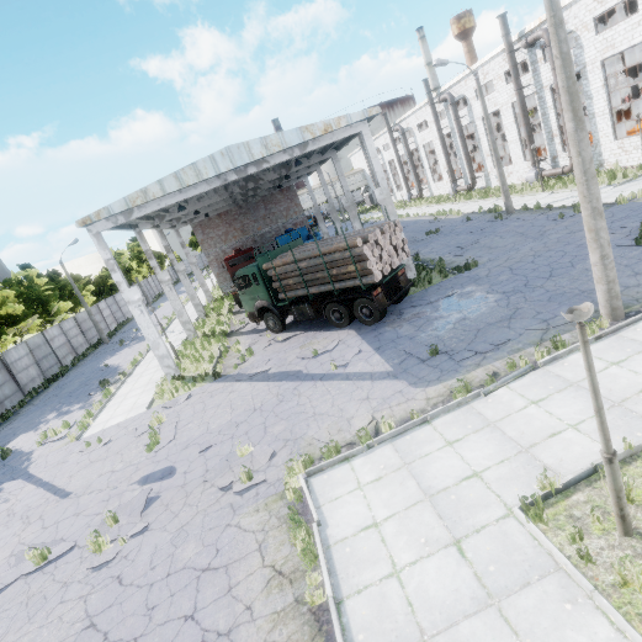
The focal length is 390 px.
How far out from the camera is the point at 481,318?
12.9 m

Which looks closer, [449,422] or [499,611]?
[499,611]

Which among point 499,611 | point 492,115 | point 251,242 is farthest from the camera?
point 492,115

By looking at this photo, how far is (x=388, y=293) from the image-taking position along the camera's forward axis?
54.1 ft

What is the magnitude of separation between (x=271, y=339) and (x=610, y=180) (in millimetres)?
22578

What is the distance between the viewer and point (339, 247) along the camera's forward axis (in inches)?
588

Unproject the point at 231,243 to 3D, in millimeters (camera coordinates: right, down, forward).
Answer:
(-8716, -7632, 38268)

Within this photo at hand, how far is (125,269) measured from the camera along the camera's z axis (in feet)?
224

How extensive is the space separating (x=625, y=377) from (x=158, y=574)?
1005cm

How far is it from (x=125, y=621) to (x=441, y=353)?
944cm

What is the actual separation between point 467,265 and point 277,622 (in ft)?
51.5

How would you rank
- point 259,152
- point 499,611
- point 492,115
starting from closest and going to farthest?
point 499,611 < point 259,152 < point 492,115

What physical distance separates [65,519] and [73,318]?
110ft

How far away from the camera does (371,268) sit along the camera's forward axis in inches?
580

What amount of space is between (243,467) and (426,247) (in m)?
20.1

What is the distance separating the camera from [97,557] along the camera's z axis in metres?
9.03

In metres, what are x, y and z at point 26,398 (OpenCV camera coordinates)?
(-20.82, 5.43, 28.45)

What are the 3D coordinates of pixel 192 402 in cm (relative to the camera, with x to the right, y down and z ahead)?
(-506, 319, 1583)

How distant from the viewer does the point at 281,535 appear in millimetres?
7606

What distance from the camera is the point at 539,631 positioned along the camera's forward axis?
4.70 meters

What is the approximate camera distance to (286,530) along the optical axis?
7.67m

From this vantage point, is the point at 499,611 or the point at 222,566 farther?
the point at 222,566

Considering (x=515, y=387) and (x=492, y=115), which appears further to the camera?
(x=492, y=115)
